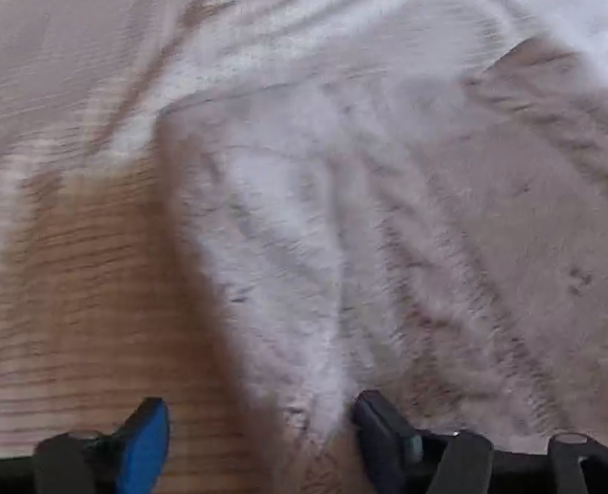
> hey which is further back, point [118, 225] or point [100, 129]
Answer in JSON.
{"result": "point [100, 129]"}
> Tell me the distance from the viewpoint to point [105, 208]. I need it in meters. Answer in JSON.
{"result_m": 0.258}
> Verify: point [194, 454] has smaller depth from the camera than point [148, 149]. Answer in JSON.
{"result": true}
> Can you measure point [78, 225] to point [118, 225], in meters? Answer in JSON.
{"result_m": 0.019}
